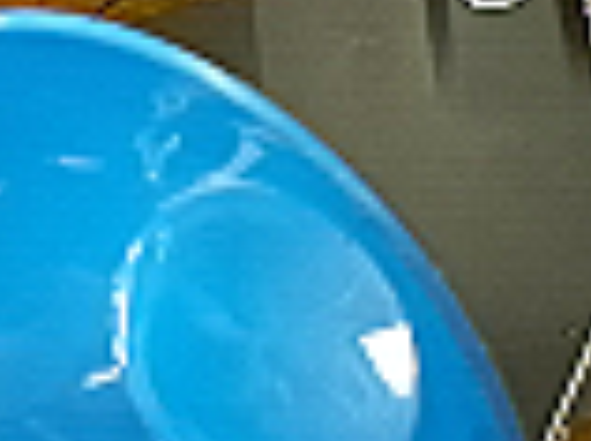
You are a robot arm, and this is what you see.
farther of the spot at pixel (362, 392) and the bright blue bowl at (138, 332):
the bright blue bowl at (138, 332)
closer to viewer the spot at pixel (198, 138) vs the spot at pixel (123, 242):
the spot at pixel (198, 138)
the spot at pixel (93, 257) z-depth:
18 cm
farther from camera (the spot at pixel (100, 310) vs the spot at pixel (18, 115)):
the spot at pixel (100, 310)
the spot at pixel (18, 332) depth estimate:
18 cm
